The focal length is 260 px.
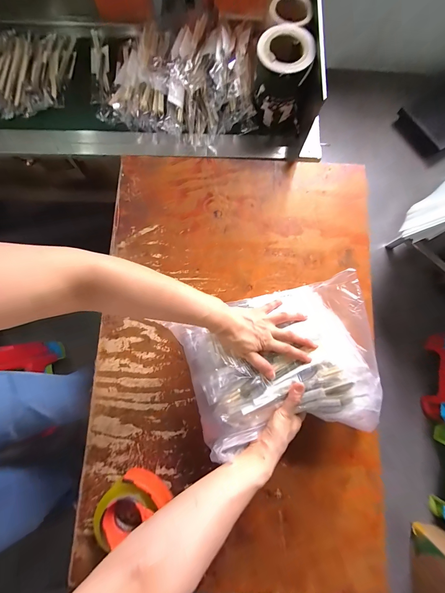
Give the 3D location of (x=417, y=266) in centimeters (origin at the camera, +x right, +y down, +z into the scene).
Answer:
(92.6, -14.0, 121.1)

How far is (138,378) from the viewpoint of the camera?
0.548 metres

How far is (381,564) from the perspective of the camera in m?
0.473

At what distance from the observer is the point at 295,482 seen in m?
0.524

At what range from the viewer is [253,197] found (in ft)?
2.040

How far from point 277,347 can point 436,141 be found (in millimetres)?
1659

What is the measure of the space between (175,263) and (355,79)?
1.617 metres

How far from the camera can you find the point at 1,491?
0.530 metres

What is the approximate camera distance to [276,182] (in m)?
0.624

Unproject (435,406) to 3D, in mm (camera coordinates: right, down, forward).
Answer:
(928, 477, 1111)

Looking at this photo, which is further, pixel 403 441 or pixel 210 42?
pixel 403 441

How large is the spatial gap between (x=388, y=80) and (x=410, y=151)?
393 mm

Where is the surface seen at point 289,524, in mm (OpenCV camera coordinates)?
(132, 449, 503)

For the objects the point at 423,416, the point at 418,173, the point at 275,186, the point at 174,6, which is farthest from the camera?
the point at 418,173

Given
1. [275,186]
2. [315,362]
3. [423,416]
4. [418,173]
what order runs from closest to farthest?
1. [315,362]
2. [275,186]
3. [423,416]
4. [418,173]

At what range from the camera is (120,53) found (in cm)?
70.6

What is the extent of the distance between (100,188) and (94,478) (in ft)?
2.484

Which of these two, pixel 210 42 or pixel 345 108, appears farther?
pixel 345 108

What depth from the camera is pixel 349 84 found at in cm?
141.0

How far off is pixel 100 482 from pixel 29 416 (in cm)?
19.4

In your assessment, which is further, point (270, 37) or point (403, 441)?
point (403, 441)

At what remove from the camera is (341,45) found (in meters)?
1.308

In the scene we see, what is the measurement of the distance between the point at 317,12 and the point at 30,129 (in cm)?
73.6
